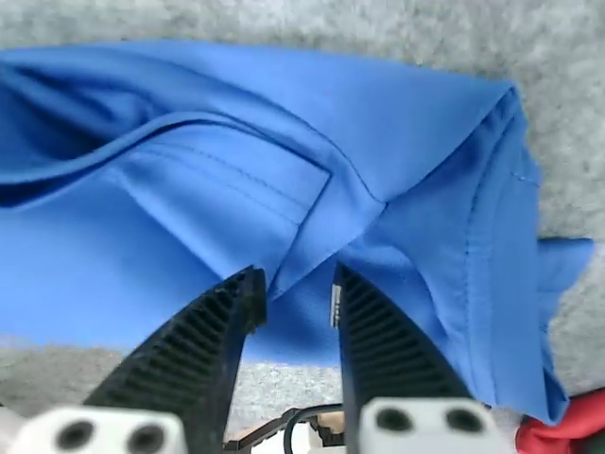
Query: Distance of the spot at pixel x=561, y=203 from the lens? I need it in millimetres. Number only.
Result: 158
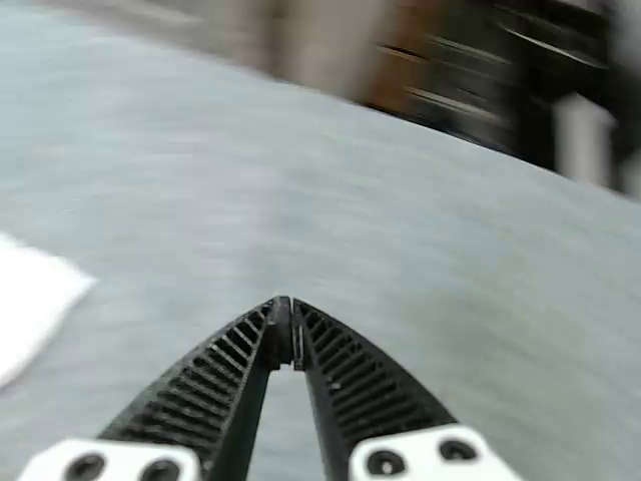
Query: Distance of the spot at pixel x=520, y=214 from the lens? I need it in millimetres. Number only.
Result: 362
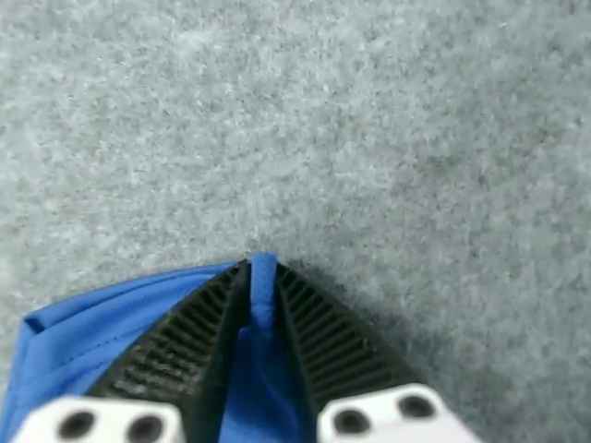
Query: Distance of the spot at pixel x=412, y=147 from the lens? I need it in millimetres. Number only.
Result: 126
